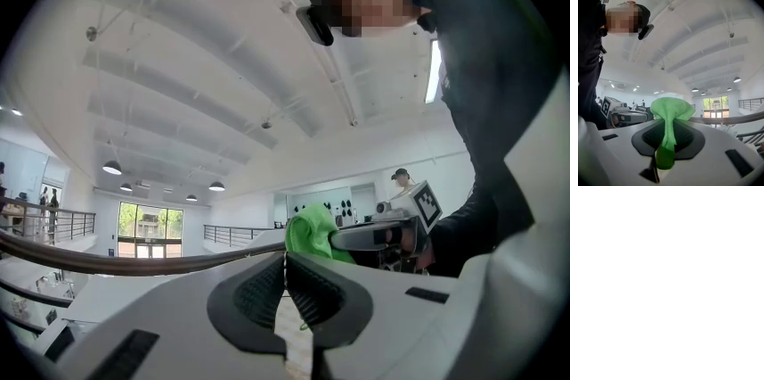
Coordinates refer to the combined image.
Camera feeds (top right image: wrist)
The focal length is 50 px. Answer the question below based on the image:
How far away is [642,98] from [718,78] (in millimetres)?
6994

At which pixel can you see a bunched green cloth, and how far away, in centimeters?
(671, 107), 11.1 centimeters

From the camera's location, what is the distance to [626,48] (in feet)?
5.176

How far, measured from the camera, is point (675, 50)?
2354 millimetres

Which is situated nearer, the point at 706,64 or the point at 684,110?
the point at 684,110

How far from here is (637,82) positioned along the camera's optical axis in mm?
2675

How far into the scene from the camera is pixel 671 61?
306.2 centimetres

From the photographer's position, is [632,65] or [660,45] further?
[632,65]

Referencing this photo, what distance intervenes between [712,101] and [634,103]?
25.654 feet

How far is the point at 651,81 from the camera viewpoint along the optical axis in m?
3.240

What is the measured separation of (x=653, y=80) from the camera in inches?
131.31

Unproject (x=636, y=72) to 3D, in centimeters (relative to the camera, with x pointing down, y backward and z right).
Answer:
(-111.9, -261.7, -191.3)

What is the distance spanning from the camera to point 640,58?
8.062ft

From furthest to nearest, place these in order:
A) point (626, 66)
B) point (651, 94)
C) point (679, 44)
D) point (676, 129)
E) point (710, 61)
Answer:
point (651, 94), point (710, 61), point (626, 66), point (679, 44), point (676, 129)

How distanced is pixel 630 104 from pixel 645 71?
9.954 ft

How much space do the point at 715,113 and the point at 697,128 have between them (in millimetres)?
7331

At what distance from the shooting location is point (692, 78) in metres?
4.495

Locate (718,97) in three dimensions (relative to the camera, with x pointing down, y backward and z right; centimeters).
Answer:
(53.7, -487.6, 505.0)
